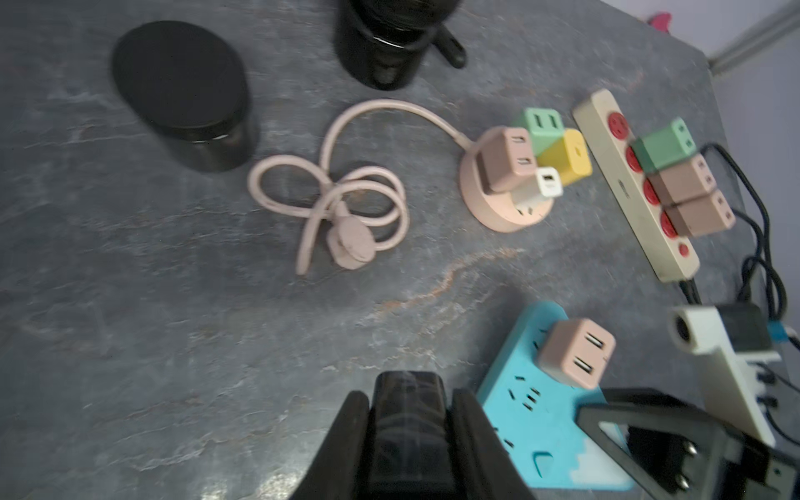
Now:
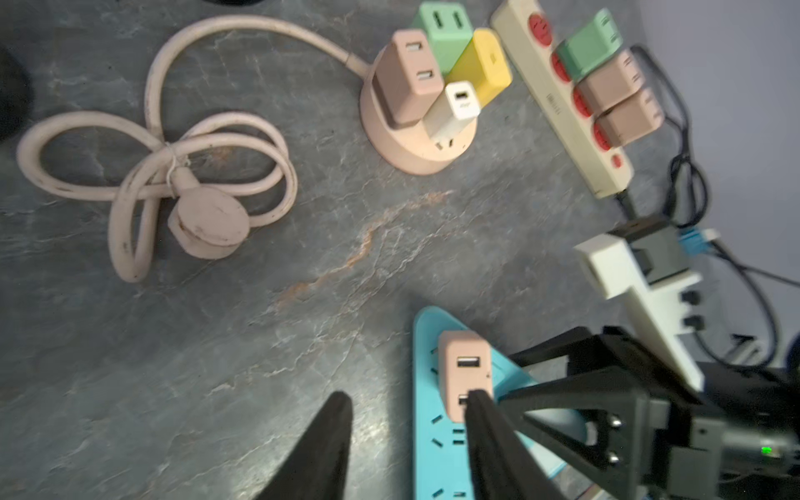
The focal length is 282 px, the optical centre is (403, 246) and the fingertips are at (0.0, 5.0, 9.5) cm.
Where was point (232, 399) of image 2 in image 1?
[334, 380]
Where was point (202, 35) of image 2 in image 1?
[363, 111]
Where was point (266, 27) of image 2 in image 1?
[404, 108]
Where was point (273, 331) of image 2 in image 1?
[371, 333]
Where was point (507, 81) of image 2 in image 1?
[588, 171]
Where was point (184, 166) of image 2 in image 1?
[342, 200]
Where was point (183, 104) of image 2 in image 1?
[341, 155]
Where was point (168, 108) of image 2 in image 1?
[332, 156]
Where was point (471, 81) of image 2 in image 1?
[557, 167]
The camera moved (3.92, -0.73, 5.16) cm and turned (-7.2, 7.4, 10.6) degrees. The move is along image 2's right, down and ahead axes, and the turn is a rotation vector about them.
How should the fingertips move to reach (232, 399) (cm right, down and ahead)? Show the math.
In image 1: (334, 380)
Lens distortion: small
Without the rotation = (334, 380) rotated by (7.2, -7.4, -10.6) degrees = (322, 356)
Shift in x = 322 - 232 = 90 px
Pixels from centre = 322 - 403 = -81 px
Depth = (focal length · move right - pixels from centre · move ahead) / shift = (282 · 3.92 - (-81) · 5.16) / 90 = (1105.44 - (-417.96)) / 90 = 1523.4 / 90 = 16.9 cm
Right of the camera ≈ -10.3 cm
Down from the camera ≈ 8.6 cm
Offset = (right, down, depth) - fingertips = (-10.3, 8.6, 16.9) - (0.0, 5.0, 9.5) = (-10.3, 3.6, 7.4) cm
If I closed now, would that point be between the fingertips? no
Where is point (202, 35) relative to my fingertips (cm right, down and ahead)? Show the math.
In image 1: (363, 111)
Lens distortion: small
Without the rotation = (363, 111) rotated by (7.2, -7.4, -10.6) degrees = (290, 73)
Shift in x = 290 - 202 = 88 px
Pixels from centre = 290 - 403 = -113 px
Depth = (focal length · move right - pixels from centre · move ahead) / shift = (282 · 3.92 - (-113) · 5.16) / 88 = (1105.44 - (-583.08)) / 88 = 1688.52 / 88 = 19.2 cm
Right of the camera ≈ -13.8 cm
Down from the camera ≈ -13.5 cm
Offset = (right, down, depth) - fingertips = (-13.8, -13.5, 19.2) - (0.0, 5.0, 9.5) = (-13.8, -18.5, 9.7) cm
If I closed now, would that point be between the fingertips? no
